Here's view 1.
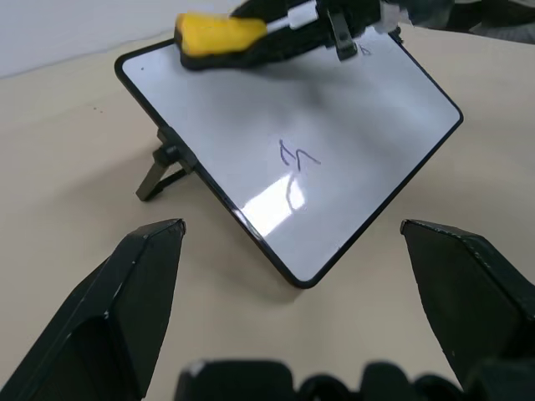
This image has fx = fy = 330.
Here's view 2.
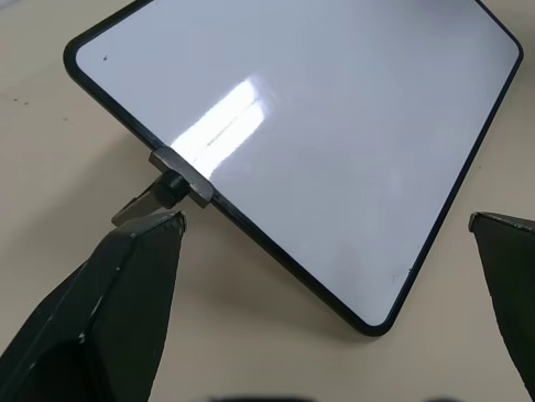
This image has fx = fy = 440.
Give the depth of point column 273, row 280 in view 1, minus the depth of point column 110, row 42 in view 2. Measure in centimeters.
2.9 centimetres
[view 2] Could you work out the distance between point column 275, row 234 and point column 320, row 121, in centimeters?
7.0 centimetres
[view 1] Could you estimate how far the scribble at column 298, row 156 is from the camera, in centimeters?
24.2 centimetres
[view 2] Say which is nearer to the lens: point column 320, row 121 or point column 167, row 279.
Point column 167, row 279
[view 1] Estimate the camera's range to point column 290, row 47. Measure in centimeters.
23.3 centimetres
